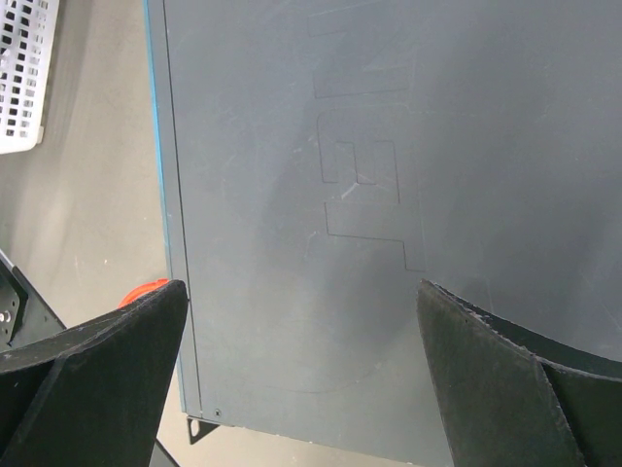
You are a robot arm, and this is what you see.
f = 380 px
Looking at this photo, is the spot at x=594, y=213 or the spot at x=104, y=452 farther from where the picture was taken?

spot at x=594, y=213

depth from camera for the spot at x=291, y=30
[cm]

19.8

Distance of the spot at x=53, y=381 from the lens, in cm?

7.0

Seen from the camera, which is farther off, the spot at x=408, y=346 or the spot at x=155, y=416?

spot at x=408, y=346

What's the depth of the spot at x=36, y=387 in this frame, in cm?

6.6

If you stretched a string from the spot at x=53, y=381 straight to the spot at x=155, y=416, how long would it be, in cm?

5.5

